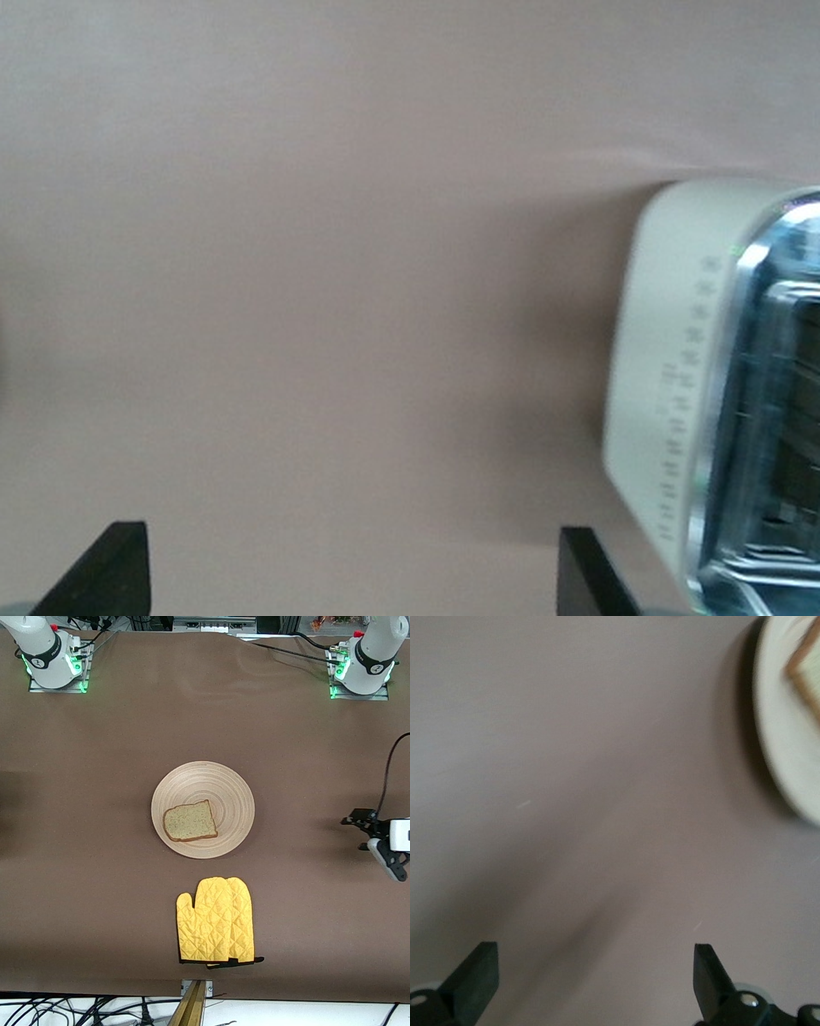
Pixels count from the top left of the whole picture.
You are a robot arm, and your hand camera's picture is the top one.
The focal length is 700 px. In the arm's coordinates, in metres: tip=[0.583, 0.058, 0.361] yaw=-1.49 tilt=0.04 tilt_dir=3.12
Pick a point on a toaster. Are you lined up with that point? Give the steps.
Toaster: pixel (807, 411)
Where the gripper would land: (389, 291)
Error right in the image: about 0.228 m
Error up in the image: about -0.044 m
Image right, in the arm's axes = (cos(yaw), sin(yaw)) = (cos(-1.49), sin(-1.49)) = (0.081, -0.997)
Image up, in the arm's axes = (-sin(yaw), cos(yaw)) = (0.997, 0.081)
Move = error right * image right + error up * image up = 0.228 * (0.081, -0.997) + (-0.044) * (0.997, 0.081) = (-0.025, -0.231) m
Target = tip + move = (0.583, 0.058) + (-0.025, -0.231) = (0.558, -0.173) m
Distance to move = sqrt((-0.025)^2 + (-0.231)^2) = 0.232 m
Lined up (within 0.02 m)? 0.232 >= 0.02, so no
